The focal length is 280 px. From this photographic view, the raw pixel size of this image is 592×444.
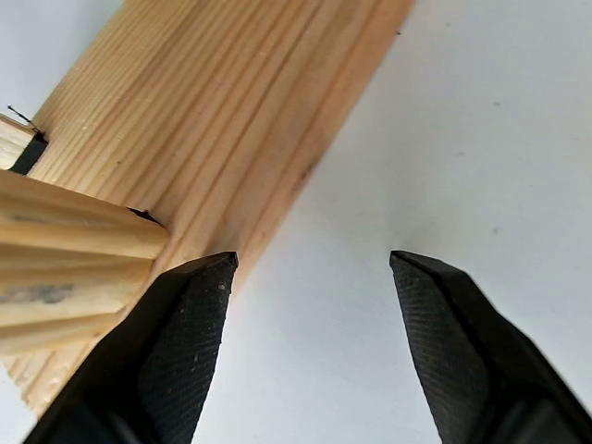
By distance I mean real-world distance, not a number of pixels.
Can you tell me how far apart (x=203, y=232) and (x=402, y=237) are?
7.7cm

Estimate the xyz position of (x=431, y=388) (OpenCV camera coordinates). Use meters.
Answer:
(0.031, 0.037, 0.070)

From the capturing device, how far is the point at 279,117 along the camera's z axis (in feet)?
0.388

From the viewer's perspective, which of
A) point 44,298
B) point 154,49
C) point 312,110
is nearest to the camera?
point 44,298

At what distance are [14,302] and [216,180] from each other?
0.243 ft

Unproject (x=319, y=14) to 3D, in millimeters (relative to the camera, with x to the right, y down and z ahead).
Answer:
(6, -101, 125)

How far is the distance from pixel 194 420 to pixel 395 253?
0.071 metres

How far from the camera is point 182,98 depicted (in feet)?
0.467

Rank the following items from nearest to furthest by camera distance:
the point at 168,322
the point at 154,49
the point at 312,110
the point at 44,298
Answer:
the point at 168,322
the point at 44,298
the point at 312,110
the point at 154,49

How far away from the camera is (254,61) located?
5.18 inches

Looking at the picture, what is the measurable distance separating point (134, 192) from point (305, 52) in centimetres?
10.0

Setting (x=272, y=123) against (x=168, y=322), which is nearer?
(x=168, y=322)

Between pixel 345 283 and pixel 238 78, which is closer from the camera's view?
pixel 345 283

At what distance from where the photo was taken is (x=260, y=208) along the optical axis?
0.364 ft

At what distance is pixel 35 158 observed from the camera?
0.557 feet

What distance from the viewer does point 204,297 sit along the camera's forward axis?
75 millimetres

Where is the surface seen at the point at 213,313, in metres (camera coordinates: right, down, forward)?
(-0.027, 0.021, 0.081)

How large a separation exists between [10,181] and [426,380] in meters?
0.127

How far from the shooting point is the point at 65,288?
0.309 ft

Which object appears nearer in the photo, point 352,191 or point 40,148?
point 352,191

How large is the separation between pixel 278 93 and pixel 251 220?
5.7cm

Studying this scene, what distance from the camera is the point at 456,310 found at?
0.061 m

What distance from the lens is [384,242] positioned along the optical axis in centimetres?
10.0
